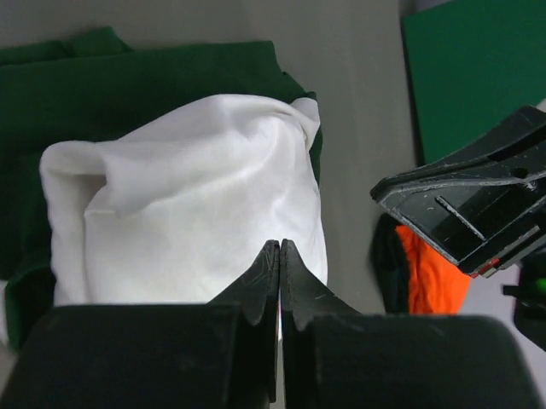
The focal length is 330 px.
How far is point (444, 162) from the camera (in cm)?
19.7
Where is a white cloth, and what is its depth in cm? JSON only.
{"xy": [164, 212], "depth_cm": 16.8}
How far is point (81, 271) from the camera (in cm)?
15.5
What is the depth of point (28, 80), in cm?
17.2
